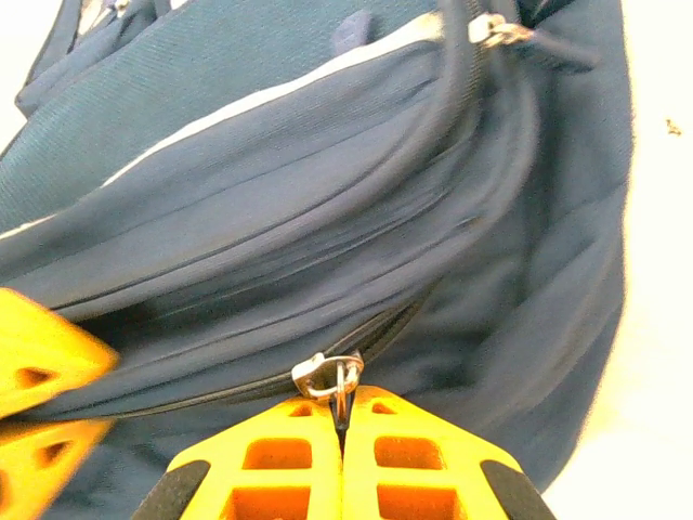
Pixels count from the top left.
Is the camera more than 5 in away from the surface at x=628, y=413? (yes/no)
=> yes
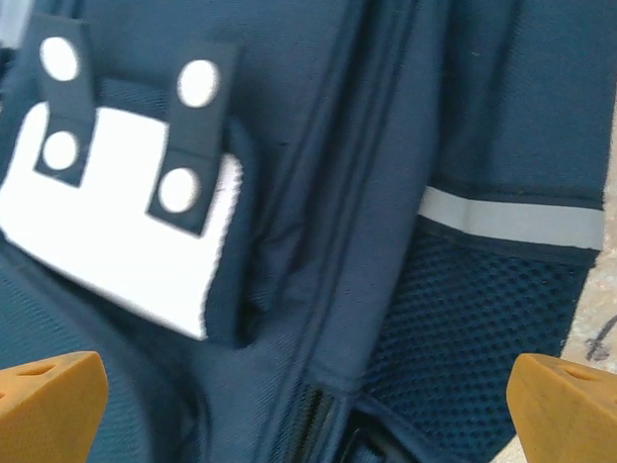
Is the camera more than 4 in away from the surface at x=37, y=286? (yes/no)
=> yes
